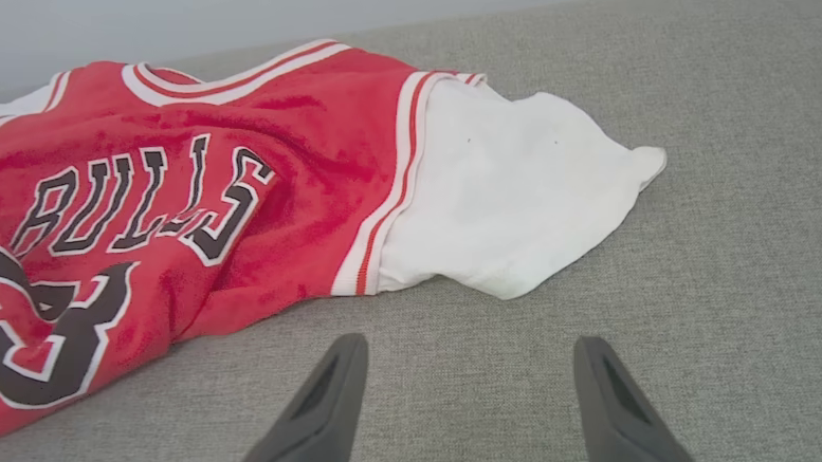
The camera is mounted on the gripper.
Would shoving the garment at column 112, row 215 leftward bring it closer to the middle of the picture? no
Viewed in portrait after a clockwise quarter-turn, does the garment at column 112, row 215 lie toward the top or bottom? top
